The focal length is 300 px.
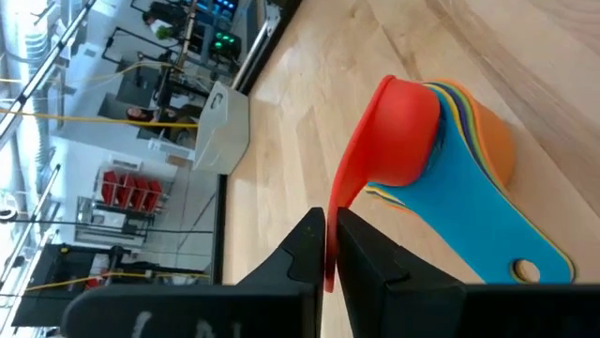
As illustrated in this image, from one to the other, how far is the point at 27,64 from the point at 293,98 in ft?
16.581

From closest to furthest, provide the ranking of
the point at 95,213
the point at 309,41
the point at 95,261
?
the point at 309,41 → the point at 95,261 → the point at 95,213

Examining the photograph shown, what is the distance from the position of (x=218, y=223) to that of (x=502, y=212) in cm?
59.0

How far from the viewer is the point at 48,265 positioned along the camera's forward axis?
7.562 feet

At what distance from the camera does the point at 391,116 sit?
140 millimetres

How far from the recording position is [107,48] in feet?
14.192

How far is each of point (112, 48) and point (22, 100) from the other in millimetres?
1345

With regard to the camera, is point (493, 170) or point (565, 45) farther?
point (565, 45)

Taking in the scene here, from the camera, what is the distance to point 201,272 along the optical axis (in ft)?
10.366

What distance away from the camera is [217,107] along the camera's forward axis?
769 millimetres

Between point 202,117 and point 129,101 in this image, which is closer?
point 202,117

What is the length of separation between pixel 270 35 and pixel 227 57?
4.393 m

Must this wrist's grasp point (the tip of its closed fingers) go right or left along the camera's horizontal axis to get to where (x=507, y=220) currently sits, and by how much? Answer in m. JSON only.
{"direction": "right", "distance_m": 0.077}

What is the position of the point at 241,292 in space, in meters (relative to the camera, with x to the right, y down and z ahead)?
(-0.007, 0.014, 0.035)

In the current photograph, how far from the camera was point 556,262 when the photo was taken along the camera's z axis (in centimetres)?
11.7

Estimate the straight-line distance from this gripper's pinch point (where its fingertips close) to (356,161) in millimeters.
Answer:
31

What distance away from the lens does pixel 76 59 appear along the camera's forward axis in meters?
4.272

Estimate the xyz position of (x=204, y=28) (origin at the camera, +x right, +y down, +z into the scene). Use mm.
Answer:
(-1510, -2221, 4680)

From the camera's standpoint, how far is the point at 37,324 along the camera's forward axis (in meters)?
2.183

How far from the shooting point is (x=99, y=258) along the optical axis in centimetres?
251.0

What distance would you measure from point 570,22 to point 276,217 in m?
0.368

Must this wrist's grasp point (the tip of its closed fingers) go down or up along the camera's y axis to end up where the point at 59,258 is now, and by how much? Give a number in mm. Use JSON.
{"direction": "down", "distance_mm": 658}

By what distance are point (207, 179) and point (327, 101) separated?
13.795 feet

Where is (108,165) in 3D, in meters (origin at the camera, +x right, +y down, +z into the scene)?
(-3.081, -0.101, 4.787)

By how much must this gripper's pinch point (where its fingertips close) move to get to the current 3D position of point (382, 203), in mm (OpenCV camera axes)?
(61, 9, 160)

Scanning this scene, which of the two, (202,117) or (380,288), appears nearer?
(380,288)

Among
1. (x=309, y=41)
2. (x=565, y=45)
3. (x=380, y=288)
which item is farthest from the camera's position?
(x=309, y=41)
